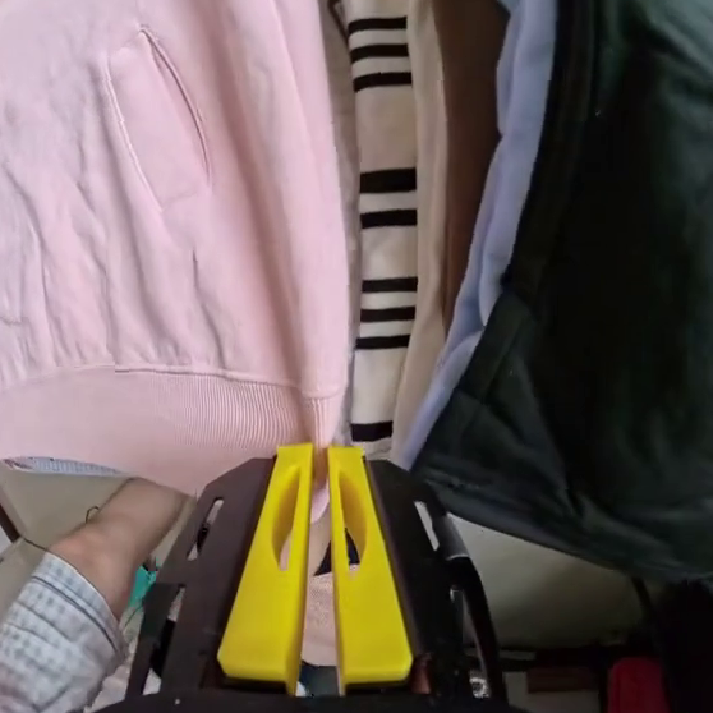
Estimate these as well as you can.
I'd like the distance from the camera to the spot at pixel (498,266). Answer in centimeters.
about 13.9 cm

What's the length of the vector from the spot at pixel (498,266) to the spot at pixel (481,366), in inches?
about 1.6 in

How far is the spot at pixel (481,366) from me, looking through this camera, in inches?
about 5.5 in

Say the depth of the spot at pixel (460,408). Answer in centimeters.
about 14.9 cm

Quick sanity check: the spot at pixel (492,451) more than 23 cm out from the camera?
nope

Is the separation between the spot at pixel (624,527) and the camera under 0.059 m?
nope

